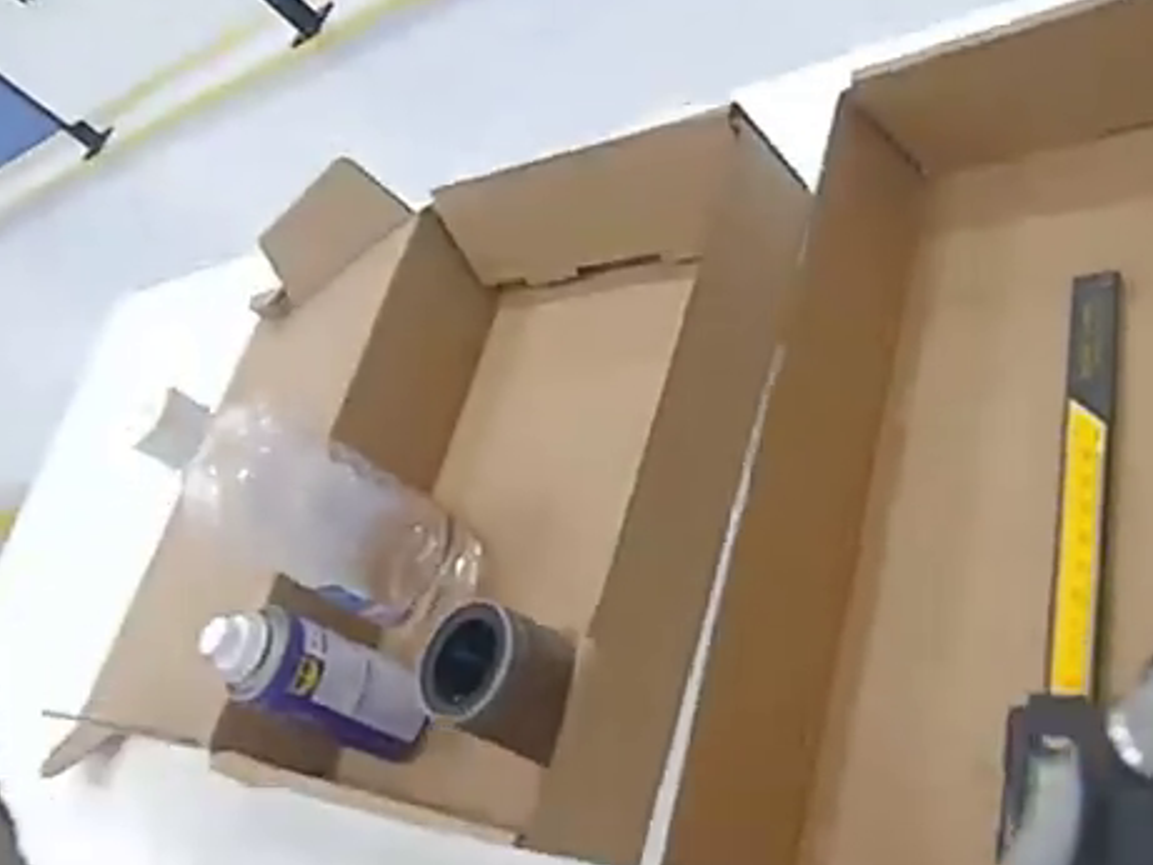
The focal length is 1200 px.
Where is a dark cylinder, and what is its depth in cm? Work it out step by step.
Position in the image: (491, 671)
Endpoints: (473, 734), (525, 617)
Size in pixels = sqrt((525 - 473)^2 + (734 - 617)^2) = 128 px
Real size ≈ 4.7 cm
Distance = focal length * real size / size in pixels = 1200 * 4.7 / 128 = 44.1 cm
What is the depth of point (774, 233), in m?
0.527
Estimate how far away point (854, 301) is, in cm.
46.4
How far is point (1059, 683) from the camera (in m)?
0.368
